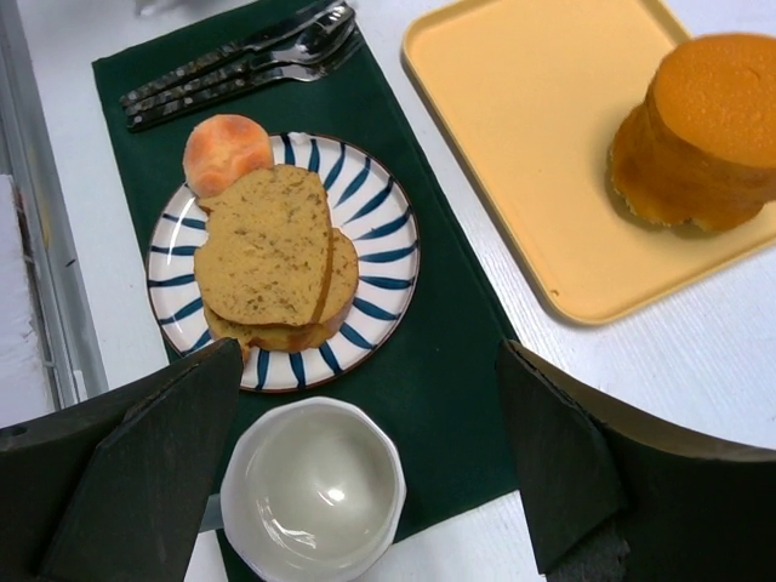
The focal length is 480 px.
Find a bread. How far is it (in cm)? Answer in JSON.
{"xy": [694, 150], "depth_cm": 28.3}
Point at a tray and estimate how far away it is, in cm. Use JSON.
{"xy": [529, 84], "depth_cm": 39.7}
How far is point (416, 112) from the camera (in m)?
0.400
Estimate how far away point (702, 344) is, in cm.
33.0
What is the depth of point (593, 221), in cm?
35.9
